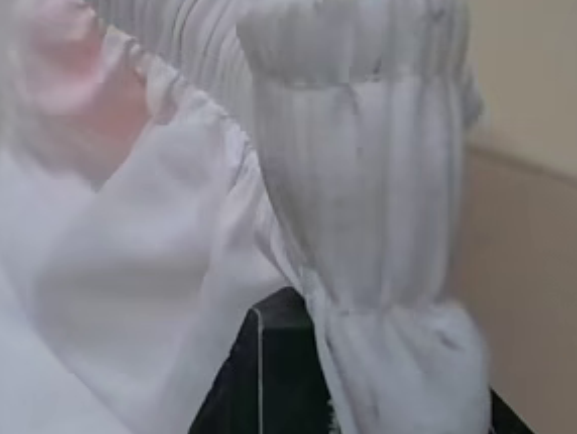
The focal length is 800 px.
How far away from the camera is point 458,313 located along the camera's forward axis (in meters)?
0.066

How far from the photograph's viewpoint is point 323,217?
0.213 feet

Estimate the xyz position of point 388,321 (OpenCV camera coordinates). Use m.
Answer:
(0.008, 0.009, 0.065)

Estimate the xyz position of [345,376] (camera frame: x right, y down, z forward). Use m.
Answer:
(0.005, 0.013, 0.064)

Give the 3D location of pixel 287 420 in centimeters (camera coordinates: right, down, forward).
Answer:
(0.0, 1.6, 6.2)

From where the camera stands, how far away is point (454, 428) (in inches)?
2.46

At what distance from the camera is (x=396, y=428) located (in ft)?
0.205

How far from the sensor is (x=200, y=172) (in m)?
0.108

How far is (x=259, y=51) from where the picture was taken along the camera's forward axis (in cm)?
6.7

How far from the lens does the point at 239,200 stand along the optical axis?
9.8 cm

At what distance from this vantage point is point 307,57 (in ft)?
0.210

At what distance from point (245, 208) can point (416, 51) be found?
0.038 metres

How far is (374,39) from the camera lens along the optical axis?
63 millimetres
